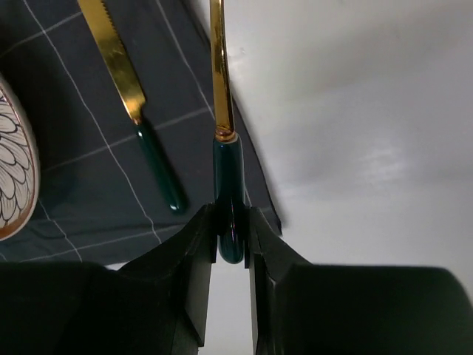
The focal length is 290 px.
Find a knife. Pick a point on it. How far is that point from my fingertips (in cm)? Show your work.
Where the fingertips would meet: at (231, 212), depth ≈ 14.9 cm
Knife: at (117, 61), depth ≈ 19.9 cm
Forward = object depth - fingertip depth = 19.9 - 14.9 = 5.0 cm
Right of the fingertips ≈ -8.1 cm
Down from the fingertips ≈ -9.8 cm
Distance = sqrt(forward^2 + right^2 + down^2) = sqrt(5.0^2 + (-8.1)^2 + (-9.8)^2) = 13.7 cm
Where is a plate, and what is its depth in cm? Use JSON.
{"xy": [18, 151], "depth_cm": 23.8}
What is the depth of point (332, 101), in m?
0.192
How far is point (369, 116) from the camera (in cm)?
19.3
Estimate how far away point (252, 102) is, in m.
0.201
